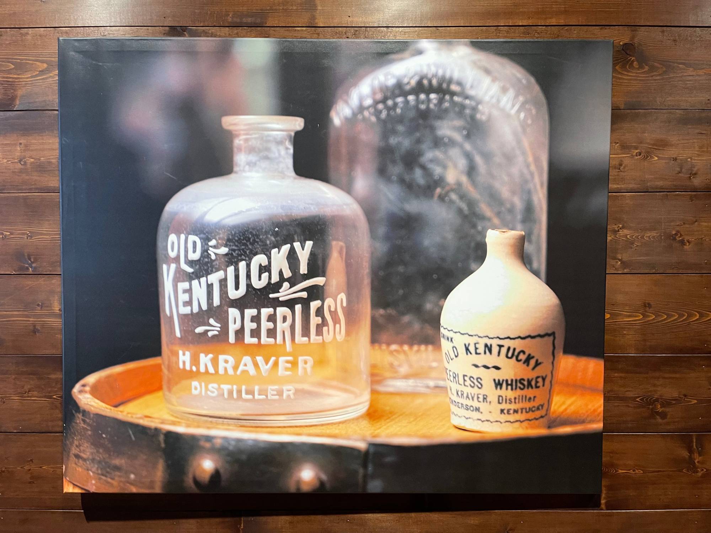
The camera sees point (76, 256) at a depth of 153 centimetres.
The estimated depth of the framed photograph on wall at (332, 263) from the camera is 147 centimetres.
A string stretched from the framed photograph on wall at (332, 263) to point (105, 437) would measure 50 centimetres.
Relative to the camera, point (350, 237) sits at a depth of 148 centimetres.
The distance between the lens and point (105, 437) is 154 centimetres.
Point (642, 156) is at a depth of 154 centimetres.
